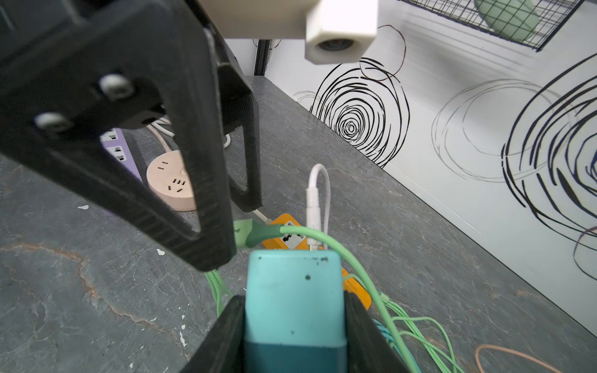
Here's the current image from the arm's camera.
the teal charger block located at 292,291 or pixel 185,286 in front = the teal charger block located at 292,291
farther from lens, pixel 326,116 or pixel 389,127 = pixel 326,116
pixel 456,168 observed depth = 0.487 m
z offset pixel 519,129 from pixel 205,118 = 0.339 m
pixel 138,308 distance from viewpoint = 0.214 m
